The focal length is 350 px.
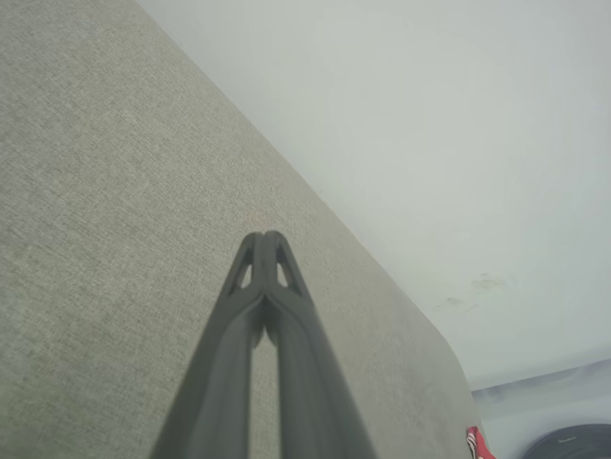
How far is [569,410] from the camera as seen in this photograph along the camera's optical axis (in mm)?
1049

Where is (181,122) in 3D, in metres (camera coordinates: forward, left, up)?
(0.284, 0.106, 0.091)

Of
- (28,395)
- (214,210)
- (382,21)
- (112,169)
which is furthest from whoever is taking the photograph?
(382,21)

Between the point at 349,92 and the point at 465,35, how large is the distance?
0.182 meters

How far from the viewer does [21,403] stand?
0.403 ft

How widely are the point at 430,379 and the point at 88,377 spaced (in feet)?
1.396

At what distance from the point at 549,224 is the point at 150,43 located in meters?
0.786

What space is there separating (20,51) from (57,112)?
0.046m

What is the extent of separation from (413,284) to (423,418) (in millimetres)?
494

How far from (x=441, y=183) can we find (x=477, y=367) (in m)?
0.690

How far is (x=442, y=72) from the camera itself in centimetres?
54.8

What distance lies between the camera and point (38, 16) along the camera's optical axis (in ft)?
0.687

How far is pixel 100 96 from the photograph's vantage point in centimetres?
22.2

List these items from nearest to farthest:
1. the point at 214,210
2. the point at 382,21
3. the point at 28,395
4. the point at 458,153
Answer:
the point at 28,395 < the point at 214,210 < the point at 382,21 < the point at 458,153

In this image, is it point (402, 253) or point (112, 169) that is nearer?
point (112, 169)

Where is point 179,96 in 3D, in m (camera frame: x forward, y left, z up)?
(0.304, 0.115, 0.123)

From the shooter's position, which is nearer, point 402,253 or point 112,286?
point 112,286

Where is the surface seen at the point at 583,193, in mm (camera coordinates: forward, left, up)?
(684, -526, 69)

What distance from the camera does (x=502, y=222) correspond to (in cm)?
73.3

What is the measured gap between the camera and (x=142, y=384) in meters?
0.163

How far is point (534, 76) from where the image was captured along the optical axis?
0.549 m

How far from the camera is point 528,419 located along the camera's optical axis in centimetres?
110.0
